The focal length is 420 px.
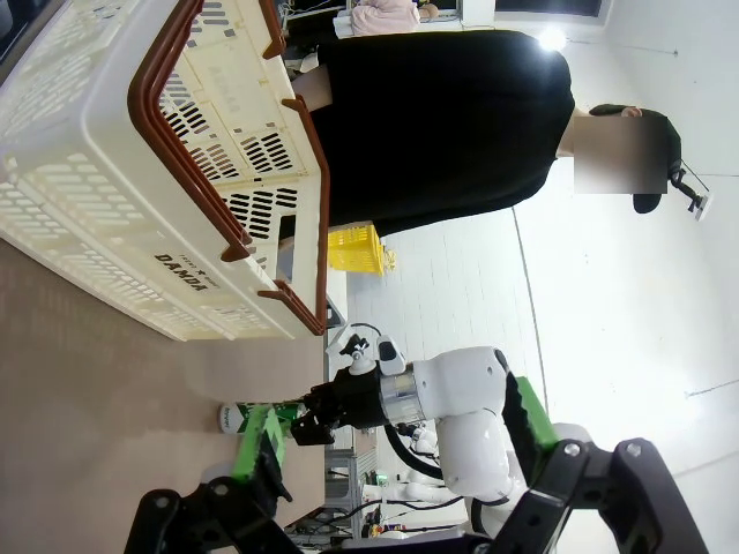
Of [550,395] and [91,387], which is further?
[550,395]

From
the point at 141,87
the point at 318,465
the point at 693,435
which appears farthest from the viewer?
the point at 693,435

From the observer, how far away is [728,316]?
335.7 centimetres

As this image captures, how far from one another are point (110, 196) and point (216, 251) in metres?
0.089

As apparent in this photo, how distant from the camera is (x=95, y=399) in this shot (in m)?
0.344

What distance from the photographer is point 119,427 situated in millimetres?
371

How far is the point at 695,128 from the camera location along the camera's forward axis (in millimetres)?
3567

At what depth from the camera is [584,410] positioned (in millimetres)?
3635

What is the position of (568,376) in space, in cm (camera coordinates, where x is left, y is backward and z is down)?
(-197.3, -376.7, 92.9)

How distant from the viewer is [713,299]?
11.599 feet

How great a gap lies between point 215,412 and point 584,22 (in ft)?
21.416

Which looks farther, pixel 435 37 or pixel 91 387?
pixel 435 37

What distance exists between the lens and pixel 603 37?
182.16 inches

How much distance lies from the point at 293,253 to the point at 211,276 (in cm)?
22.6

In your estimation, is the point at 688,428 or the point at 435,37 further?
the point at 688,428

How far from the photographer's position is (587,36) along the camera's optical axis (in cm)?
461.9

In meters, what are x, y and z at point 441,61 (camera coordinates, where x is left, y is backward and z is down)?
(-0.138, -0.721, -0.426)

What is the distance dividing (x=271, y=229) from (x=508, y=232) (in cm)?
413.3

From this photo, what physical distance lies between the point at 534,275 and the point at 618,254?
1.017 metres

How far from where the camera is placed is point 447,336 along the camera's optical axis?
13.618 feet

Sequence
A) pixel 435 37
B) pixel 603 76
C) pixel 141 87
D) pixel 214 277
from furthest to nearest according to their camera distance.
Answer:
1. pixel 603 76
2. pixel 435 37
3. pixel 214 277
4. pixel 141 87

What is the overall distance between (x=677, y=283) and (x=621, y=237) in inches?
32.83

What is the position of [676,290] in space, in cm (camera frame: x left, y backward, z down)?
(-332.9, -369.9, 7.7)
